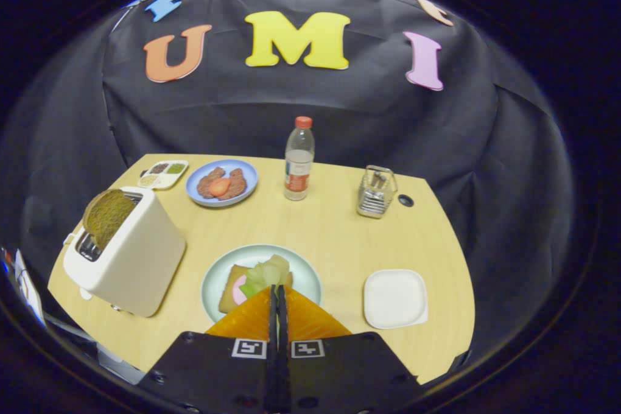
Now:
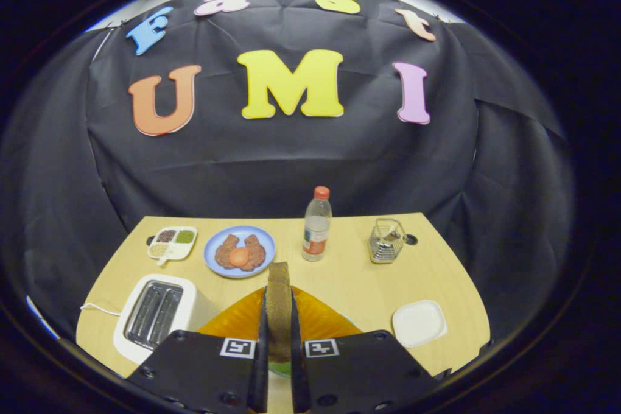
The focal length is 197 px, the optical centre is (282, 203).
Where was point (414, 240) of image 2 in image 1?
[410, 203]
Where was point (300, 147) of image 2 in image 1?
[301, 94]
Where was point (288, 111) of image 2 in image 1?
[291, 61]
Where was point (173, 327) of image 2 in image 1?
[119, 232]
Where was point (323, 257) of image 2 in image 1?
[305, 197]
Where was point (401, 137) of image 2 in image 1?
[409, 98]
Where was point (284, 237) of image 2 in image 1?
[271, 175]
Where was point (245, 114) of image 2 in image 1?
[248, 62]
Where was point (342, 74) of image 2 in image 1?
[349, 34]
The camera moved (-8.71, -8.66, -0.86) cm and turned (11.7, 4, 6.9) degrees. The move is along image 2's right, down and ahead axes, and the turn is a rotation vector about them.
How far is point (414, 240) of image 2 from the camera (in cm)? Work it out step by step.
Same point in image 1: (410, 203)
Lens distortion: too large to triangulate
Depth by eye ≈ 53.6 cm
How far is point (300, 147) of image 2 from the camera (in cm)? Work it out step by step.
Same point in image 1: (301, 94)
Lens distortion: too large to triangulate
Depth by eye ≈ 67.8 cm
